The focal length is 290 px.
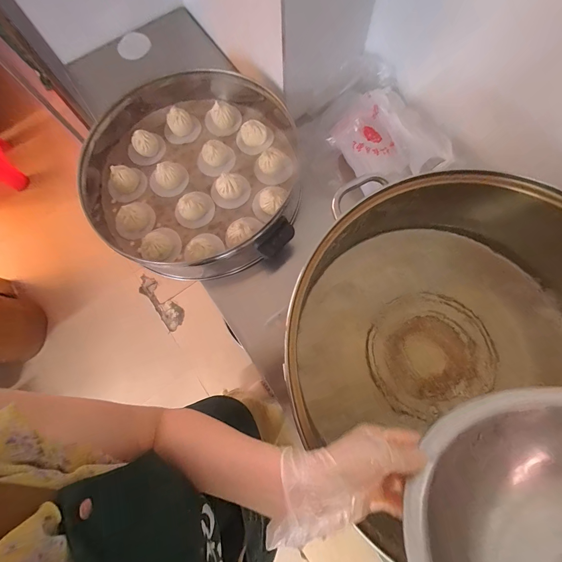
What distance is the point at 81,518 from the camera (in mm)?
200

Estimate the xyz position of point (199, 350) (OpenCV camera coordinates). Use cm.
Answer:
(-39.5, 34.0, 141.7)

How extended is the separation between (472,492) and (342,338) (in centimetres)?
27.9

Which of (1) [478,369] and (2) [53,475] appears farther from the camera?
(1) [478,369]

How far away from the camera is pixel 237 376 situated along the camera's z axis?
1370mm

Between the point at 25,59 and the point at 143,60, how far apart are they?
13.08 inches

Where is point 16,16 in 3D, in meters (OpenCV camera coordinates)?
(-0.648, -0.649, 0.713)

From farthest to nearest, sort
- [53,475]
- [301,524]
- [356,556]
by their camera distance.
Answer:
[356,556] > [301,524] > [53,475]

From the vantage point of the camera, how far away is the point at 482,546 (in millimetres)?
268

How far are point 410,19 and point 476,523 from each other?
0.895m

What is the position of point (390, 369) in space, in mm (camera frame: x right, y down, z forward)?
(189, 153, 503)

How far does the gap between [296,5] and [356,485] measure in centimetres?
76.6

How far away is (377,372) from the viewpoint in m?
0.511

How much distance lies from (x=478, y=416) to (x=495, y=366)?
24.8cm

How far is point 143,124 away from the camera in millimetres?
803

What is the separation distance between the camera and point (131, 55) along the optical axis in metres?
1.006

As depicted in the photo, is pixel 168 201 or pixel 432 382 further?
pixel 168 201

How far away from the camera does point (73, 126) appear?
114.4 centimetres

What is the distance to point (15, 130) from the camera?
1839 mm

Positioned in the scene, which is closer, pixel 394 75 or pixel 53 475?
pixel 53 475

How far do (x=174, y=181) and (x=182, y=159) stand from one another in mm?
97

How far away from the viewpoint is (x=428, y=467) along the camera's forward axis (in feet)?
0.908

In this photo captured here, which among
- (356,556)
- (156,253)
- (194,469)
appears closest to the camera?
(194,469)
